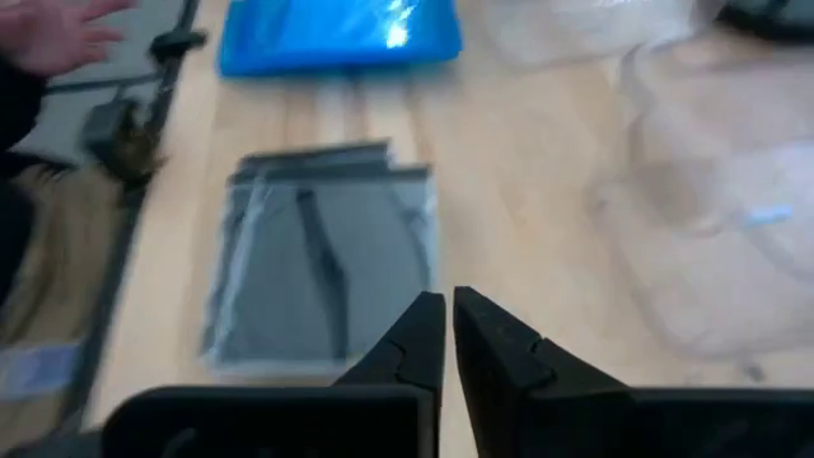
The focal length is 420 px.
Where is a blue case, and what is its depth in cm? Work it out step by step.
Pixel: (284, 33)
Edges: (221, 38), (461, 38)
Span in pixels = 461 − 221 = 240 px
Actual span ≈ 24.8 cm
Depth = focal length × actual span ÷ span in pixels = 420 × 24.8 ÷ 240 = 43.4 cm
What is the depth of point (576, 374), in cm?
6.3
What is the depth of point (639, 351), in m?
0.250
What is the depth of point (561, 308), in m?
0.269
